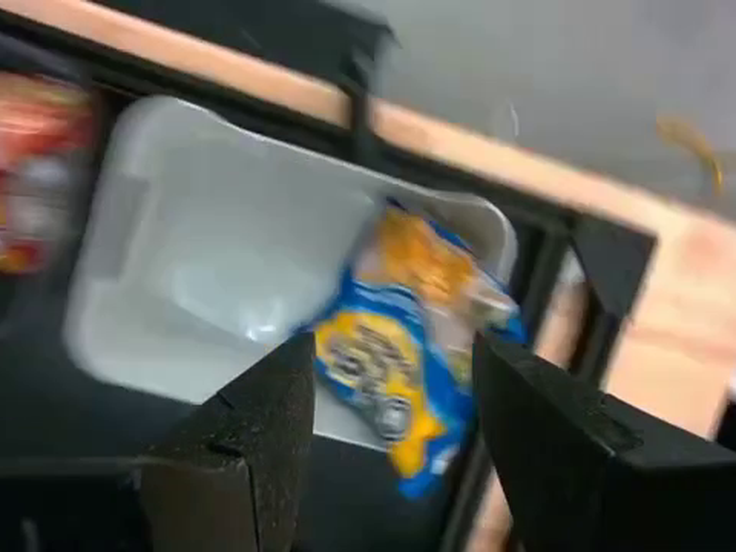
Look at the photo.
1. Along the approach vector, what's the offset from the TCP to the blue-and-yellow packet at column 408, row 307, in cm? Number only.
15.4
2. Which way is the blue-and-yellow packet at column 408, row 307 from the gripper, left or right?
right
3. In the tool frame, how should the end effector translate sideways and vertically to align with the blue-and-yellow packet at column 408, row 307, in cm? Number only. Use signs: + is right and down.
(1.6, 5.8)
